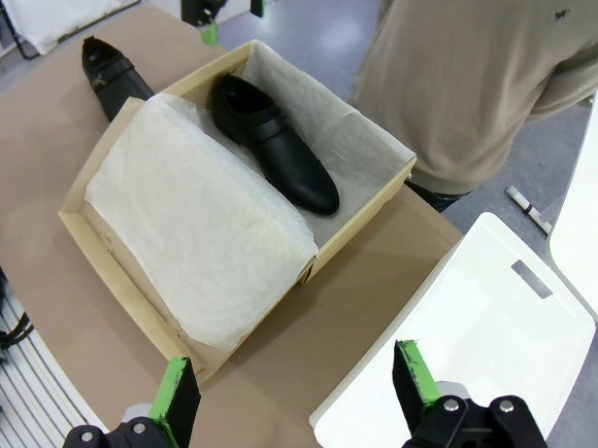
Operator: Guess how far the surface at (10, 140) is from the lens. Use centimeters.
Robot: About 57.8 cm.
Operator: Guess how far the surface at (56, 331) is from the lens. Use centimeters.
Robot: About 45.1 cm.
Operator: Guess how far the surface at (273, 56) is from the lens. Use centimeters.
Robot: About 56.0 cm.
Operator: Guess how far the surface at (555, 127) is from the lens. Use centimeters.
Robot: About 208.4 cm.
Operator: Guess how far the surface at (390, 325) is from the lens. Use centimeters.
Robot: About 49.6 cm.
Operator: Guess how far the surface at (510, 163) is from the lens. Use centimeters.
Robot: About 187.4 cm.
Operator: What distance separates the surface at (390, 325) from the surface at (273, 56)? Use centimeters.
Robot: About 44.9 cm.
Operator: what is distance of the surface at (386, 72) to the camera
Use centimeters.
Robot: About 60.4 cm.
